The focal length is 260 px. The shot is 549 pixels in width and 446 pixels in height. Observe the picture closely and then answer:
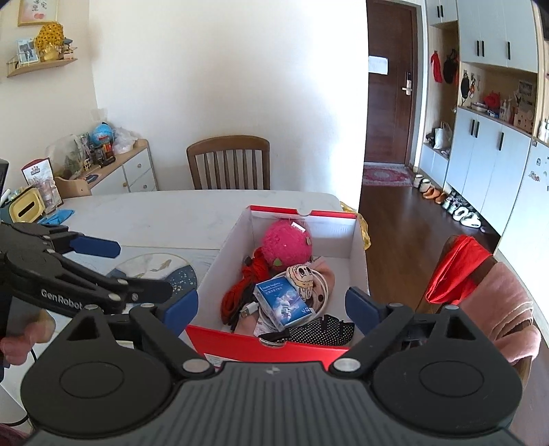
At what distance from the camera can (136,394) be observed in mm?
41

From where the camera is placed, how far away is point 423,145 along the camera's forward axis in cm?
246.7

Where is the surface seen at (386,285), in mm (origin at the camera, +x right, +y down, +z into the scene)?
(642, 310, 1335)

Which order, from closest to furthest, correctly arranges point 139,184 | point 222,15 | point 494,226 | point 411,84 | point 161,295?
point 161,295
point 222,15
point 139,184
point 494,226
point 411,84

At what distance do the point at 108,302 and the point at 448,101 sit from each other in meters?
3.166

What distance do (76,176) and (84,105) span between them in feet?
1.699

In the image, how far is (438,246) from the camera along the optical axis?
62.68 inches

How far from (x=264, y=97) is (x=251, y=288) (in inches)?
44.03

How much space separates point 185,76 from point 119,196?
76.9 cm

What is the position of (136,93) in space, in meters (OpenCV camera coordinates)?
(-0.793, -0.791, 1.169)

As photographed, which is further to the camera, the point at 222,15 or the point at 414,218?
the point at 414,218

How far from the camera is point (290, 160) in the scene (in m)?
1.384

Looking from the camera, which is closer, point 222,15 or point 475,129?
point 222,15

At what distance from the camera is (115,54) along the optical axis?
3.319 feet

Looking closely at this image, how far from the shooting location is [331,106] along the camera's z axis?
3.935 ft

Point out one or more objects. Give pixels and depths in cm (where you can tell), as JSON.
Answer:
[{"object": "wooden chair", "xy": [228, 161], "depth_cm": 133.2}, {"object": "pink plush ball", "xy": [287, 244], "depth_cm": 40.8}, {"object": "red cord", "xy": [240, 285]}, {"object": "small blue box", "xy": [283, 305], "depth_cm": 32.8}, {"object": "red shoebox", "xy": [357, 254]}, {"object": "round blue patterned mat", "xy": [154, 274]}]

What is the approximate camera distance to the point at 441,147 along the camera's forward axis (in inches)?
87.22

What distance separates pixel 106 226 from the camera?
646 millimetres
